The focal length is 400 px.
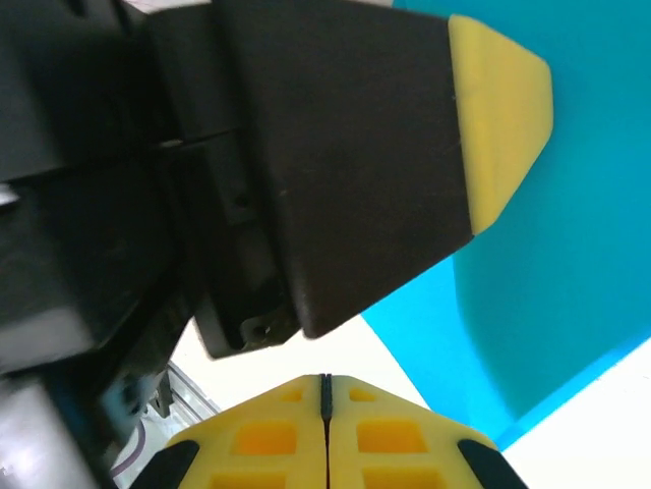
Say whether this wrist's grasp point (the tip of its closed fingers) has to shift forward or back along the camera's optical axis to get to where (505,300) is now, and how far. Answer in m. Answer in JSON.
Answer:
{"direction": "forward", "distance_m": 0.020}

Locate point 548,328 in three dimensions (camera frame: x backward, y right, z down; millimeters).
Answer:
(-107, 61, 22)

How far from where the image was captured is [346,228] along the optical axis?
0.07 m

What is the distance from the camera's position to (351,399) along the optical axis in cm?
7.7

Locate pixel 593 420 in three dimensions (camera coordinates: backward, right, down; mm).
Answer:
(-108, 75, 48)

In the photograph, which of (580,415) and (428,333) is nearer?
(580,415)

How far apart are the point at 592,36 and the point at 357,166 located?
0.199ft

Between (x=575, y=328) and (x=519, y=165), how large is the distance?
0.174 ft

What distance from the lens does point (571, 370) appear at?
0.11m

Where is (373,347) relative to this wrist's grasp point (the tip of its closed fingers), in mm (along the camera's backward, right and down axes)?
(-65, 19, 5)

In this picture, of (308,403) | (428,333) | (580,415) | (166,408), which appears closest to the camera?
(308,403)

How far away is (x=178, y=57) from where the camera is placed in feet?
0.20

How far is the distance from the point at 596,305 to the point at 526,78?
2.30 inches

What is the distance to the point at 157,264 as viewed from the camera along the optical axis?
0.209ft

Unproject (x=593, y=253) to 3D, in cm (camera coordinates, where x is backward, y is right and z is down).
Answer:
(-9.4, 6.5, 0.2)

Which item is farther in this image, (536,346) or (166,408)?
(166,408)

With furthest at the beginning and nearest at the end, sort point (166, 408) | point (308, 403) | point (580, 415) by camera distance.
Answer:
1. point (166, 408)
2. point (580, 415)
3. point (308, 403)

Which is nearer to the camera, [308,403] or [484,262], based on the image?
[308,403]

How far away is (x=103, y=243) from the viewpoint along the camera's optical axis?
0.05 metres

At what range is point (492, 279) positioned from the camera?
11.3 cm

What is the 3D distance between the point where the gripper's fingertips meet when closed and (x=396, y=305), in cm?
5.6

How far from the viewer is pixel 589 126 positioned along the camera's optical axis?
8.7cm

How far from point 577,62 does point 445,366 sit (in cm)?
9.5

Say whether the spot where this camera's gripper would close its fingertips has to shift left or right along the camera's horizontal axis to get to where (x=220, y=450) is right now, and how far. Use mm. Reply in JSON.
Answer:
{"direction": "left", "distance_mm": 17}

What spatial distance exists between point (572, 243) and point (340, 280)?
0.210ft

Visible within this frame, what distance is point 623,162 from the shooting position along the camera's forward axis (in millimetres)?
85
